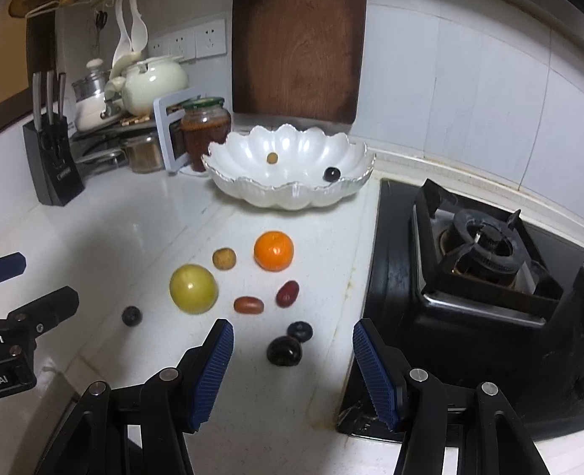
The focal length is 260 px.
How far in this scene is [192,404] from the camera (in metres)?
0.062

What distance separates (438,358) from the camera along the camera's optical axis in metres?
0.196

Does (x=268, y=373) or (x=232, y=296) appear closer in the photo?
(x=268, y=373)

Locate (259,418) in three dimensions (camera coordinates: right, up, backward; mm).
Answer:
(-25, -140, -166)

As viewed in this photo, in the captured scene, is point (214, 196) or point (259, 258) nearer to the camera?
point (259, 258)

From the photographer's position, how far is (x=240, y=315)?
24.6 cm

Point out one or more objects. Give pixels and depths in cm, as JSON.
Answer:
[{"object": "dark plum", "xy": [284, 350], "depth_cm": 19.4}, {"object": "scalloped white bowl", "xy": [289, 200], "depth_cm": 33.5}]

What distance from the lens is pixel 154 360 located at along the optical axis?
0.653ft

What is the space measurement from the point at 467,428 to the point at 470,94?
553 millimetres

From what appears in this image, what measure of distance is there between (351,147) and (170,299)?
40.7 centimetres

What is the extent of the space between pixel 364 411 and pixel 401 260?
19.5 centimetres

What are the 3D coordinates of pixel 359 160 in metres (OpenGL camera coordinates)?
(0.121, 0.141, -0.445)

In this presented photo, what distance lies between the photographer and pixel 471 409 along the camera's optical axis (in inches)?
2.09

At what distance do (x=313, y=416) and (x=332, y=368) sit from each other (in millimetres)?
48

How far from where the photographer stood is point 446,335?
21.6cm

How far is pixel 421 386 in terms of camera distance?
2.49 inches

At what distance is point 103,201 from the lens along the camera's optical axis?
0.440 metres

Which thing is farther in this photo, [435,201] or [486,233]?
[435,201]
